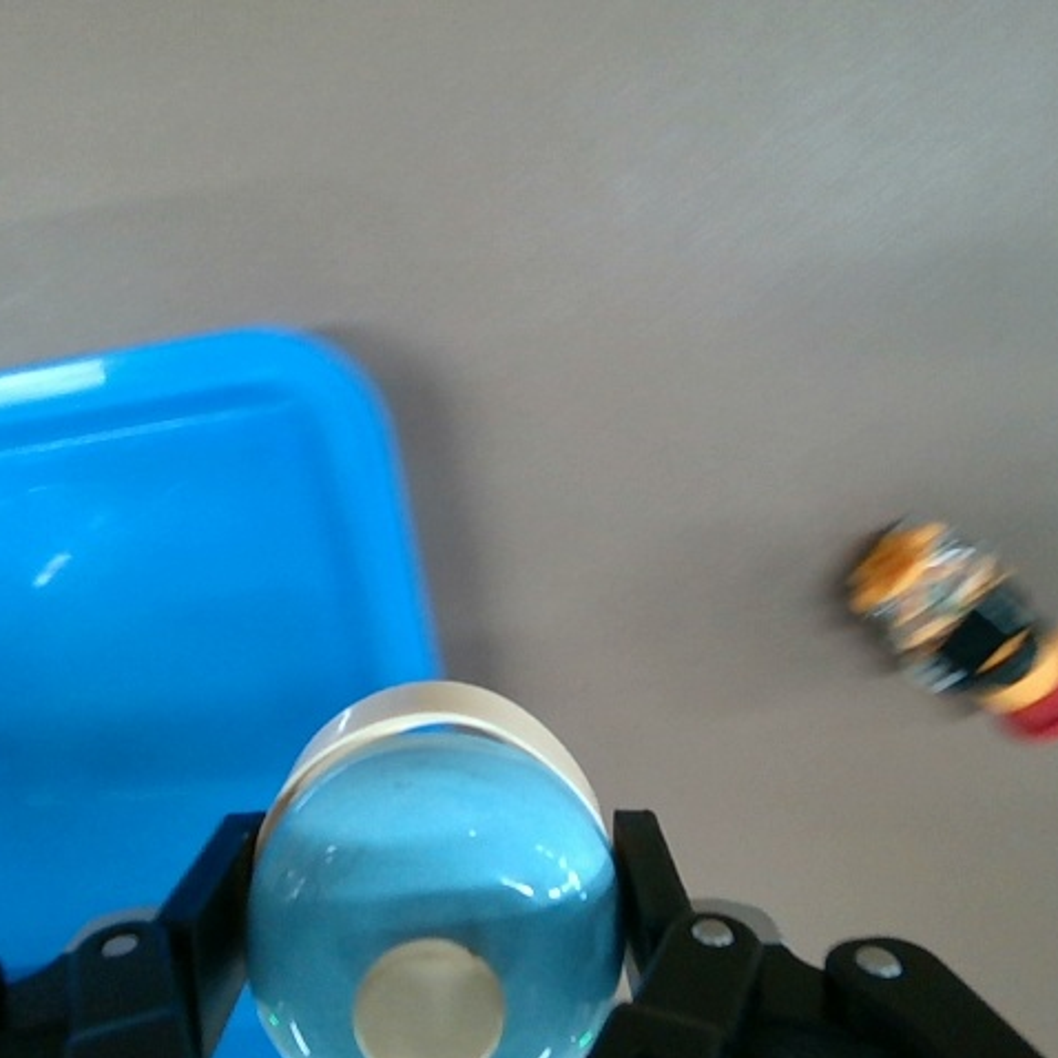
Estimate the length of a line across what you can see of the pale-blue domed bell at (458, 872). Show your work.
Actual size ≈ 5.4 cm
Endpoints: (253, 872), (616, 872)
Size in pixels = 616 - 253 = 363 px
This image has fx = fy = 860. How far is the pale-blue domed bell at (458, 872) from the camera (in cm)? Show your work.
Distance from the camera = focal length * actual size / size in pixels = 860 * 5.4 / 363 = 12.8 cm
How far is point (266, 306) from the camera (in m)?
0.263
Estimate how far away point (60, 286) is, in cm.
26.0
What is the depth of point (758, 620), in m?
0.293
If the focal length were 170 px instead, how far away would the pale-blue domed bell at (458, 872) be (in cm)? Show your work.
Distance from the camera = focal length * actual size / size in pixels = 170 * 5.4 / 363 = 2.5 cm
